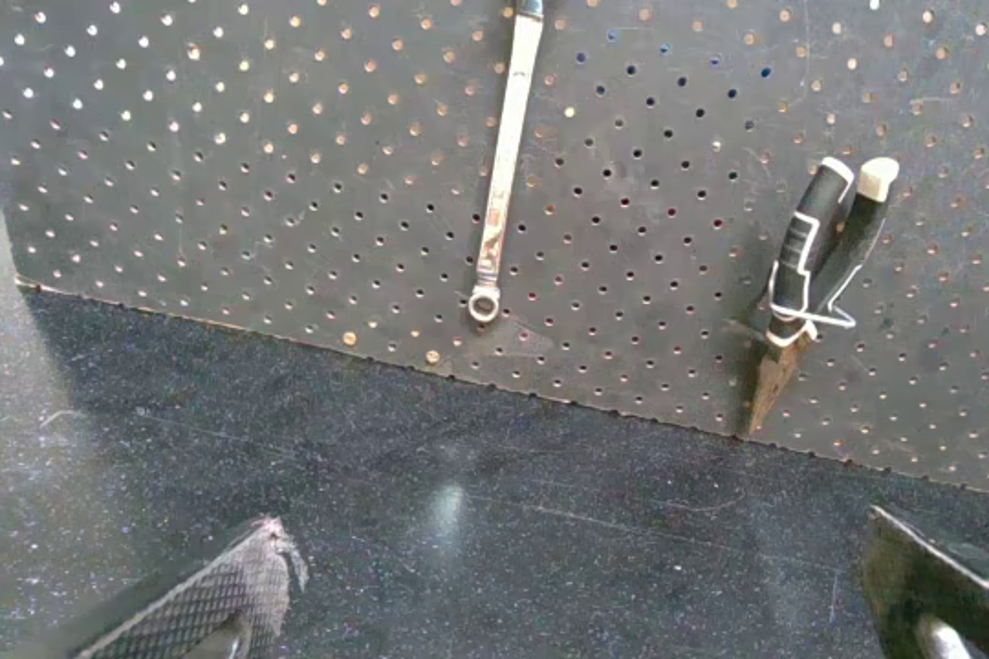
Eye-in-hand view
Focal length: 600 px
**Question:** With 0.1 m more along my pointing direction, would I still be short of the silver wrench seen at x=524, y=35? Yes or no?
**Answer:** Yes.

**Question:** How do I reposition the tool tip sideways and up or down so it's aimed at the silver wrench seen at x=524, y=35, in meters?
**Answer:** Left 0.032 m / up 0.074 m.

